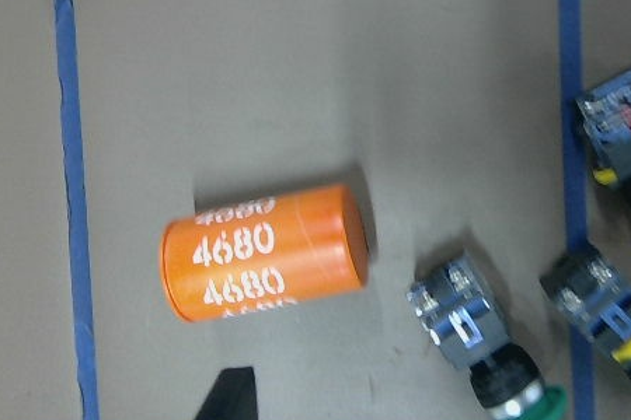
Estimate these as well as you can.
Q: Side offset from my fingertips to the orange cylinder (inches)? Use signs: + is left.
A: +2.3
Q: How far is the orange cylinder in front of your fingers, counting only the direction they point (inches)?
A: 3.9
